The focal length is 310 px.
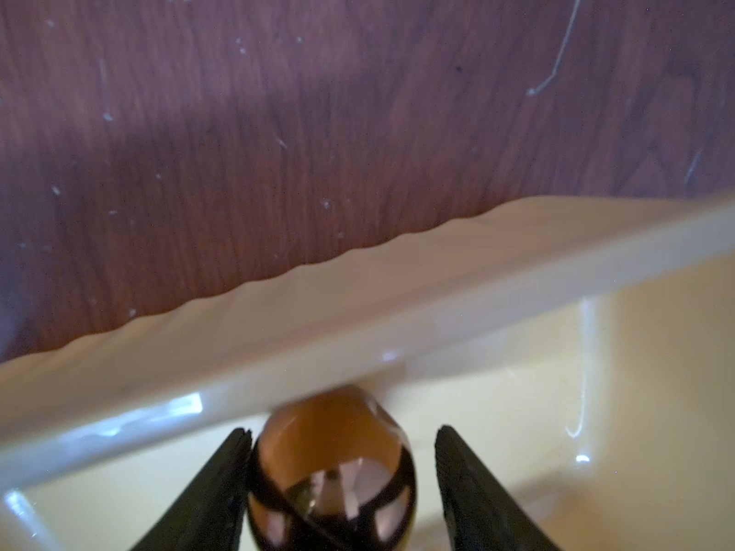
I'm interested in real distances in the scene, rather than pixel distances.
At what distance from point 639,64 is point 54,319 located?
0.188 meters

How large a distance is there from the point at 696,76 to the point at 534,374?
0.349ft

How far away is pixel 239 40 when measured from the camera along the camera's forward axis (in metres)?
0.074

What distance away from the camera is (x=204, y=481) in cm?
7.0

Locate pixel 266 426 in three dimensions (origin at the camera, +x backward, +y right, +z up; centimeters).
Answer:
(-8.2, -2.7, -3.8)

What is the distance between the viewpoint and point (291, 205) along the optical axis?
0.089m

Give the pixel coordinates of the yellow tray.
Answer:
(349, 324)

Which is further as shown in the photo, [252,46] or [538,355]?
[538,355]

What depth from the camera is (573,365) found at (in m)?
0.132

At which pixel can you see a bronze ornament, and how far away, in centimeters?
[331, 476], 6.9 centimeters

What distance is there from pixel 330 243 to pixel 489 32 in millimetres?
70

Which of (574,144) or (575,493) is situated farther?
(575,493)

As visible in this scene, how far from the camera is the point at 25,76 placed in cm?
6.6

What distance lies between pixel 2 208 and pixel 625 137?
18.3cm

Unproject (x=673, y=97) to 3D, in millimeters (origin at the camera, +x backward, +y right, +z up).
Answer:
(-107, 99, 54)

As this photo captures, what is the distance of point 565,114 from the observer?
100 millimetres

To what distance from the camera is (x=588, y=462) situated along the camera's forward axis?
0.146m

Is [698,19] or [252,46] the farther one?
[698,19]

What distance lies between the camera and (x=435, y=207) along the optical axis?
0.326 ft
